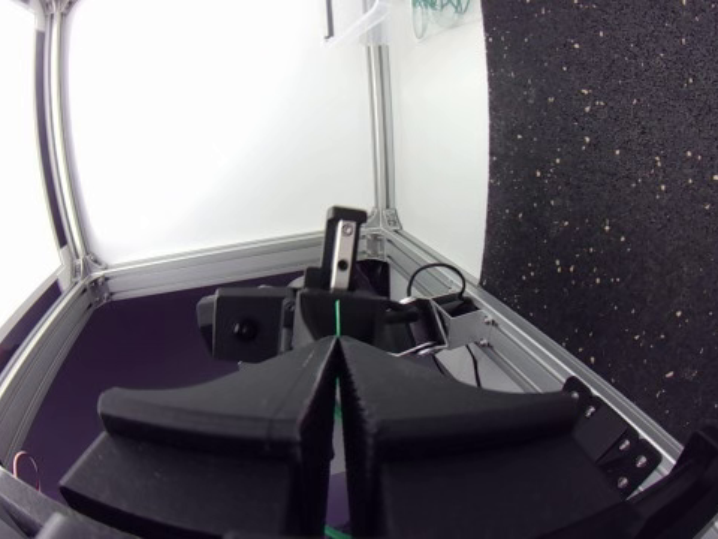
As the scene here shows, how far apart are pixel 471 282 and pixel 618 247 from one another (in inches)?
10.93

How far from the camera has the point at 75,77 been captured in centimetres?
46.3

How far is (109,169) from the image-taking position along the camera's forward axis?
588 millimetres

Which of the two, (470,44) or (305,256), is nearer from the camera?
(470,44)

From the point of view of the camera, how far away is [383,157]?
75.9cm

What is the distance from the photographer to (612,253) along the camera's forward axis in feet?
0.90

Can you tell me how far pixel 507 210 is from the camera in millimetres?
421

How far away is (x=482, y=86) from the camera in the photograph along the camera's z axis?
1.356ft

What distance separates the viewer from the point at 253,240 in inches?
30.32

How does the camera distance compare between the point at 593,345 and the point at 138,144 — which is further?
the point at 138,144

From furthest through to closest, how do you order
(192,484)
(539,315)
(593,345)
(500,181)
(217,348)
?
(500,181), (539,315), (593,345), (217,348), (192,484)

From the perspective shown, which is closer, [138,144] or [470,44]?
[470,44]

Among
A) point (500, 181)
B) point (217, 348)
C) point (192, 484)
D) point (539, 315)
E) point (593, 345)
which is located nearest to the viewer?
point (192, 484)

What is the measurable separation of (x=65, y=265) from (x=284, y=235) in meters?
0.55

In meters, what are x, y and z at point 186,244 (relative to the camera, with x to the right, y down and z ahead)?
(-0.402, -0.054, 0.720)

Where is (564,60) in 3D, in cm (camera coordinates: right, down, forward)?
(22.2, -21.6, 26.1)

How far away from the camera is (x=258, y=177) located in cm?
71.5

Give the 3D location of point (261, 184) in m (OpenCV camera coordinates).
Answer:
(-0.219, -0.189, 0.725)

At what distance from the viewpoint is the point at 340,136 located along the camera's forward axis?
73.6cm

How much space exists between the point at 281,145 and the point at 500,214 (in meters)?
0.49

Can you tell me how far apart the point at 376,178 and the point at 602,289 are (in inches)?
23.28

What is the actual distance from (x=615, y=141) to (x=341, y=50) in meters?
0.62

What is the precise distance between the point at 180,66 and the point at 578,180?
74.5 centimetres
